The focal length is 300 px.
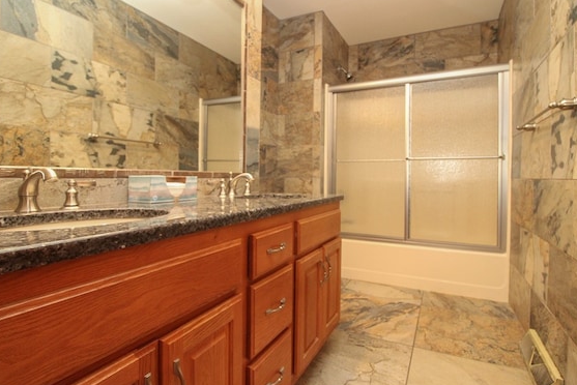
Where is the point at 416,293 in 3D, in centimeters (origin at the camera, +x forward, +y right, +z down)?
(239, 101, 79)

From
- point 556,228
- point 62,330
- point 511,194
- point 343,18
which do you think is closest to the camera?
point 62,330

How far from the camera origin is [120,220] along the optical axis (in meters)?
0.92

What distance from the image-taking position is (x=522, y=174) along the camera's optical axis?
6.16 feet

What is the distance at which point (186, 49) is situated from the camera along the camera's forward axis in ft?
4.62

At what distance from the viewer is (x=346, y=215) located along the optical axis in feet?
9.58

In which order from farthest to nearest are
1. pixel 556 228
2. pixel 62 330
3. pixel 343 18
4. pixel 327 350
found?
pixel 343 18 > pixel 327 350 > pixel 556 228 > pixel 62 330

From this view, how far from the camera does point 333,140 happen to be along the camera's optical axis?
2.91 m

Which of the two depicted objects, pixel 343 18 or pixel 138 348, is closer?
pixel 138 348

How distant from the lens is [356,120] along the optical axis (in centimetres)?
284

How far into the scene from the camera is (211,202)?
49.8 inches

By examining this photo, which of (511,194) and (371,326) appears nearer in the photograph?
(371,326)

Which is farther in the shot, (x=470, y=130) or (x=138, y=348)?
(x=470, y=130)

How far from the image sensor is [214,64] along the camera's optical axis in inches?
62.5

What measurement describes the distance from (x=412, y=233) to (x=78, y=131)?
2465 mm

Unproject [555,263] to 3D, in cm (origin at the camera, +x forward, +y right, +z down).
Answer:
(127, 113, 30)

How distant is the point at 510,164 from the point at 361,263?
1392 millimetres

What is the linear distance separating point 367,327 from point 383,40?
2856mm

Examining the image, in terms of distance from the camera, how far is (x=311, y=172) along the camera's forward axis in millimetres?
2788

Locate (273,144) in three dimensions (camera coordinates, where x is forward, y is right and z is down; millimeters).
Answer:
(2768, -132, -443)

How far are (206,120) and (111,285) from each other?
46.2 inches

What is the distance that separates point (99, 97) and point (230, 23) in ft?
3.02

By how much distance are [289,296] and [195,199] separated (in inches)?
22.3
